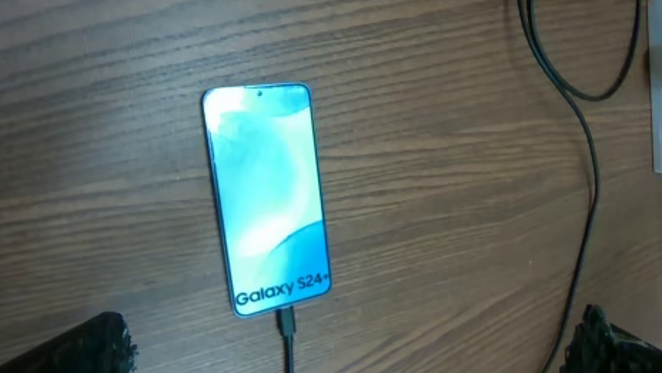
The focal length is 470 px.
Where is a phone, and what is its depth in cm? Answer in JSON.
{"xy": [260, 130], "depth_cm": 31.8}
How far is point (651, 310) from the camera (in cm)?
57.6
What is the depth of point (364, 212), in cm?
37.2
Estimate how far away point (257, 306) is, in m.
0.327
